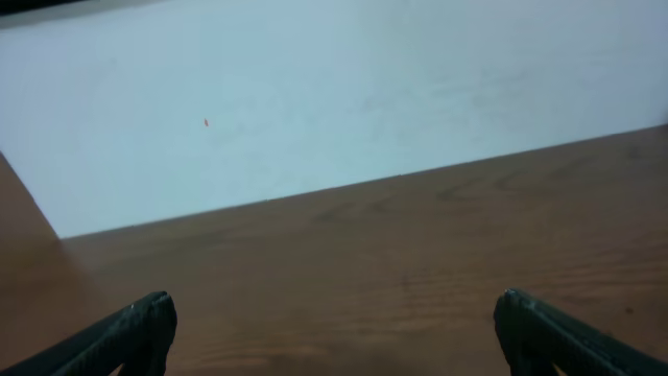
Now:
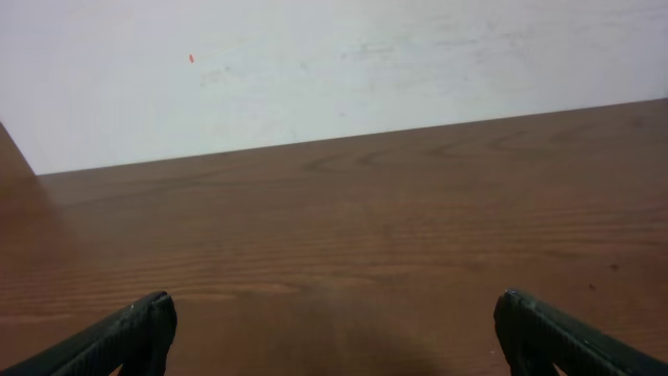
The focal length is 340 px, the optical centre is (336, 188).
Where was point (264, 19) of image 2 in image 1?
[274, 82]
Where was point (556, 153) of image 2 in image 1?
[560, 189]
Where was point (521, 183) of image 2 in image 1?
[530, 224]
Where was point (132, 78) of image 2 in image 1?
[151, 143]
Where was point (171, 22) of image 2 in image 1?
[187, 91]
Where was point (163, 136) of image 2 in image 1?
[181, 193]
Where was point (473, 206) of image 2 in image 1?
[486, 251]
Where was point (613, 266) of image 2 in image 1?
[628, 311]
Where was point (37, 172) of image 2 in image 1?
[60, 236]
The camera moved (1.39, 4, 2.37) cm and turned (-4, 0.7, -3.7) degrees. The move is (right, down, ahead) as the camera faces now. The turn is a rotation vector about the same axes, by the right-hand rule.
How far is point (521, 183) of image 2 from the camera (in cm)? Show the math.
In image 1: (530, 224)
Lens distortion: small
Corrected for the turn = (530, 224) rotated by (4, -0.7, 3.7) degrees = (521, 212)
Parallax in y = 212 - 183 = 29 px
Pixels from centre = 212 - 188 = 24 px
Depth = (focal length · move down - pixels from centre · move ahead) / parallax = (340 · 4 - 24 · 2.37) / 29 = (1360 - 56.88) / 29 = 1303.12 / 29 = 44.9 cm
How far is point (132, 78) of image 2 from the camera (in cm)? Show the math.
In image 1: (151, 143)
Lens distortion: small
Corrected for the turn = (151, 143) rotated by (4, -0.7, 3.7) degrees = (147, 106)
Parallax in y = 106 - 78 = 28 px
Pixels from centre = 106 - 188 = -82 px
Depth = (focal length · move down - pixels from centre · move ahead) / parallax = (340 · 4 - (-82) · 2.37) / 28 = (1360 - (-194.34)) / 28 = 1554.34 / 28 = 55.5 cm
